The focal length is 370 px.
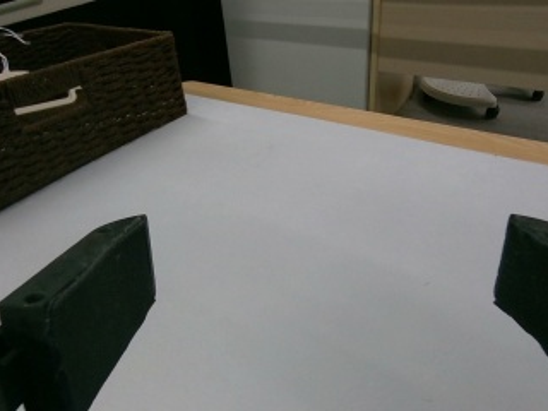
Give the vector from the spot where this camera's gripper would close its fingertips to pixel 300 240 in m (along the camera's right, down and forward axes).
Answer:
(0.010, 0.025, 0.221)

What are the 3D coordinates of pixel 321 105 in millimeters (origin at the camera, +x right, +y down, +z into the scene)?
(78, -164, 608)

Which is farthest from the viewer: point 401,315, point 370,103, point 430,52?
point 370,103

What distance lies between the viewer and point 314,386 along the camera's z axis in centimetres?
22.8

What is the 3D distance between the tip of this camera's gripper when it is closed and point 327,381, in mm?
158

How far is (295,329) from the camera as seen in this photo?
0.262 m

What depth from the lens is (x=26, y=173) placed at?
0.424 metres

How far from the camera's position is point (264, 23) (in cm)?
157.2

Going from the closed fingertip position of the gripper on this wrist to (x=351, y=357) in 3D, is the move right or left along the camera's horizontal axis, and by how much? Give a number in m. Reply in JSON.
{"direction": "right", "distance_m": 0.037}

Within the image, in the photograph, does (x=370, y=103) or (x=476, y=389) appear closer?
(x=476, y=389)

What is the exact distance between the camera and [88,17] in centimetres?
112.0

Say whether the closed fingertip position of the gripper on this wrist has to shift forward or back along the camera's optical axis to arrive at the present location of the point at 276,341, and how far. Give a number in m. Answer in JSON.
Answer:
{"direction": "forward", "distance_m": 0.144}

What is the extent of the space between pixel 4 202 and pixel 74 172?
0.082m

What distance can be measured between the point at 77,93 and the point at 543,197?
1.679 ft

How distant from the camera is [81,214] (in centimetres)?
40.0

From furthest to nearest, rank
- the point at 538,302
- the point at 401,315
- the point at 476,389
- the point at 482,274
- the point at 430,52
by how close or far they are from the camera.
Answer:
the point at 430,52 → the point at 482,274 → the point at 401,315 → the point at 476,389 → the point at 538,302

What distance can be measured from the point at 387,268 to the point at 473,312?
0.069 meters

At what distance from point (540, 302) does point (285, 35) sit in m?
1.658

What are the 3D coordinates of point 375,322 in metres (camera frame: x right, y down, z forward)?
(0.072, 0.082, 0.258)

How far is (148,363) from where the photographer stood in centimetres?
25.3

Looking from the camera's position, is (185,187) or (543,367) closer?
(543,367)

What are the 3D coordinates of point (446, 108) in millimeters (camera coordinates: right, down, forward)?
(866, -487, 1826)

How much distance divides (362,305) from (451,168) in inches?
8.39

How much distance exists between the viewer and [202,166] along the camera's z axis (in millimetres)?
454

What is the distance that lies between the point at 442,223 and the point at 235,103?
0.420 meters

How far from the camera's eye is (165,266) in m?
0.325

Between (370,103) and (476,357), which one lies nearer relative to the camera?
(476,357)
